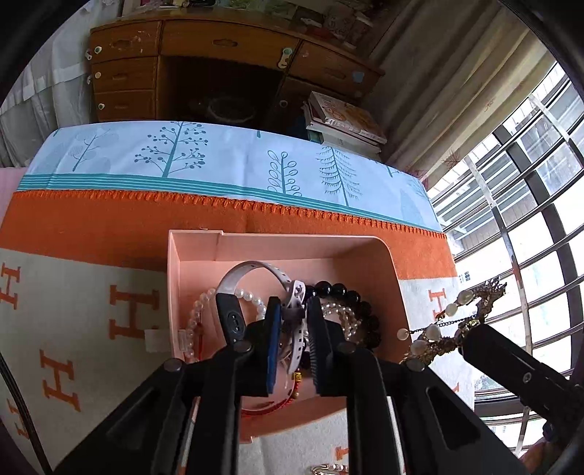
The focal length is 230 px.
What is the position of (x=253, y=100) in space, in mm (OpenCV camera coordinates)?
(-187, -751, 958)

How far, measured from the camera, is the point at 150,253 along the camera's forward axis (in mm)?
159

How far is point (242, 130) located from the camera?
25.9cm

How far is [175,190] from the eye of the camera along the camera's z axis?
0.19 meters

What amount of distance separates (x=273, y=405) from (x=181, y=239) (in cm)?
13.3

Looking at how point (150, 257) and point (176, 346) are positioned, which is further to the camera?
point (150, 257)

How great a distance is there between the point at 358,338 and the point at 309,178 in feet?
0.61

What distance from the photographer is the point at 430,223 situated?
0.33 m

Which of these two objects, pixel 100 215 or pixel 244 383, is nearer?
pixel 244 383

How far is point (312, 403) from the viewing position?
0.457 feet

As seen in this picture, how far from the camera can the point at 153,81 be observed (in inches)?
22.47

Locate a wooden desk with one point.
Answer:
(219, 48)

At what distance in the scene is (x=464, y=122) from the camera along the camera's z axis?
1.198 ft

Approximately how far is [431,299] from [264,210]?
24.1cm

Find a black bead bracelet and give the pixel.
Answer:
(347,292)

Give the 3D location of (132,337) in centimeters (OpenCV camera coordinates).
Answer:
(-11.8, 6.7, 12.8)

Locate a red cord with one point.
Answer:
(270, 409)

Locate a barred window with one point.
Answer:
(529,219)

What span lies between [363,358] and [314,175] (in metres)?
0.23

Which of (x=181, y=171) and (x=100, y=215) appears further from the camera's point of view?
(x=181, y=171)

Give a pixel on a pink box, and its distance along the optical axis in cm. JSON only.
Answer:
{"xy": [277, 239], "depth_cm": 15.9}

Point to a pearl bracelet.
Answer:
[197,311]

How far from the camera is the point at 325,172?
0.28m
